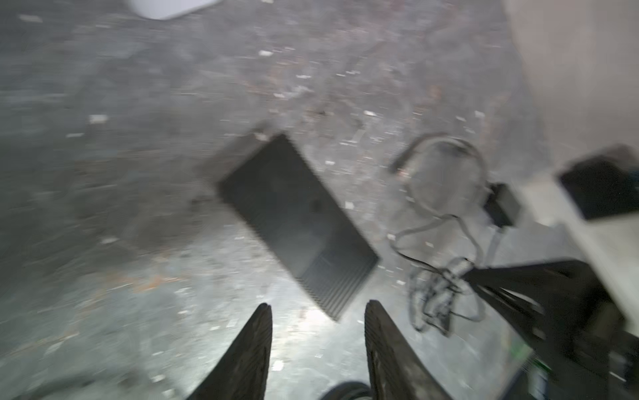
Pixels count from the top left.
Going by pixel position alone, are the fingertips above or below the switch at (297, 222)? below
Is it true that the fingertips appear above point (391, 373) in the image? yes
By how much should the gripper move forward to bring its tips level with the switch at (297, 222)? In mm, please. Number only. 87
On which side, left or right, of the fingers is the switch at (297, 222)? left
